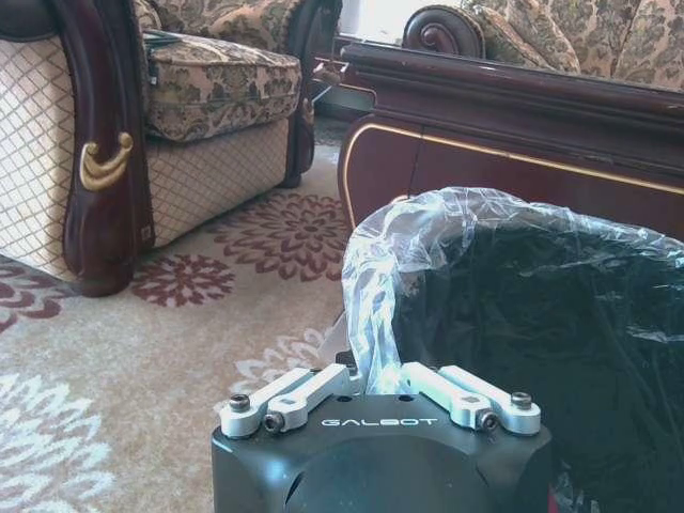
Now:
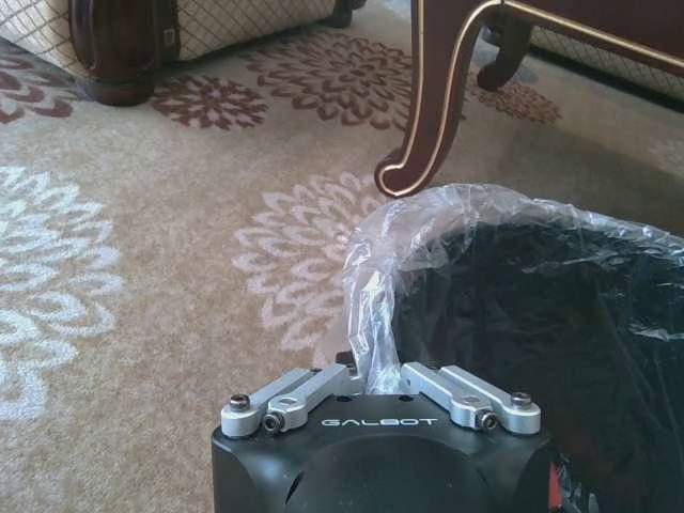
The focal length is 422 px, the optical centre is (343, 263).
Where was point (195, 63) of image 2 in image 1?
[168, 245]
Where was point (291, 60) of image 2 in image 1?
[252, 226]
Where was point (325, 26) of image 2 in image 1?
[279, 188]
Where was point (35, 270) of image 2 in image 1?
[30, 481]
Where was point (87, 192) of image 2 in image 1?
[76, 389]
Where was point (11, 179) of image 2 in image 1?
[5, 388]
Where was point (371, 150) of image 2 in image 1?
[329, 301]
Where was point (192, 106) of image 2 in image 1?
[168, 286]
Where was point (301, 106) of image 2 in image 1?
[264, 269]
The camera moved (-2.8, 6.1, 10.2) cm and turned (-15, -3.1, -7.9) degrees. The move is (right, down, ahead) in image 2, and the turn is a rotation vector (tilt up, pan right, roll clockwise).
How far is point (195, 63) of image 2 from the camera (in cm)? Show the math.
In image 1: (168, 245)
Lens distortion: small
Corrected for the turn = (168, 245) rotated by (15, 3.1, 7.9) degrees = (198, 109)
Parallax in y = 109 - 63 = 46 px
Pixels from centre = 109 - 263 = -154 px
Depth = (focal length × move down - pixels from centre × move ahead) / parallax = (422 × 6.1 - (-154) × 10.2) / 46 = (2574.2 - (-1570.8)) / 46 = 4145 / 46 = 90.1 cm
